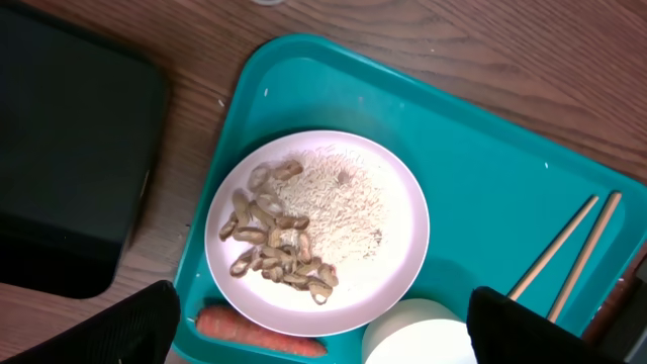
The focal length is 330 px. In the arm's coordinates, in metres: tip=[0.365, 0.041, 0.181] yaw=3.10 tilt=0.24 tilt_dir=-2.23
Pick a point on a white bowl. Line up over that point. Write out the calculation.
White bowl: at (281, 308)
Spot straight below the gripper: (293, 167)
Gap right in the image ≈ -0.013 m
Gap up in the image ≈ -0.131 m
Image right, in the arm's axes = (cos(yaw), sin(yaw)) = (cos(3.10), sin(3.10)) = (-0.999, 0.042)
Image up, in the arm's axes = (-sin(yaw), cos(yaw)) = (-0.042, -0.999)
Move = gap right * image right + gap up * image up = -0.013 * (-0.999, 0.042) + (-0.131) * (-0.042, -0.999) = (0.018, 0.130) m
Goal = tip + move = (0.365, 0.041) + (0.018, 0.130) = (0.383, 0.171) m
Distance to move = sqrt(0.018^2 + 0.130^2) = 0.131 m
Lined up to begin with (within 0.02 m)? 0.131 >= 0.02, so no
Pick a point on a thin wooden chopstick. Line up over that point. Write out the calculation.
Thin wooden chopstick: at (614, 198)
Spot straight below the gripper: (293, 167)
Gap right in the image ≈ 0.309 m
Gap up in the image ≈ -0.037 m
Image right, in the arm's axes = (cos(yaw), sin(yaw)) = (cos(3.10), sin(3.10)) = (-0.999, 0.042)
Image up, in the arm's axes = (-sin(yaw), cos(yaw)) = (-0.042, -0.999)
Move = gap right * image right + gap up * image up = 0.309 * (-0.999, 0.042) + (-0.037) * (-0.042, -0.999) = (-0.307, 0.050) m
Goal = tip + move = (0.365, 0.041) + (-0.307, 0.050) = (0.058, 0.091) m
Distance to move = sqrt((-0.307)^2 + 0.050^2) = 0.311 m
Lined up to begin with (within 0.02 m)? 0.311 >= 0.02, so no
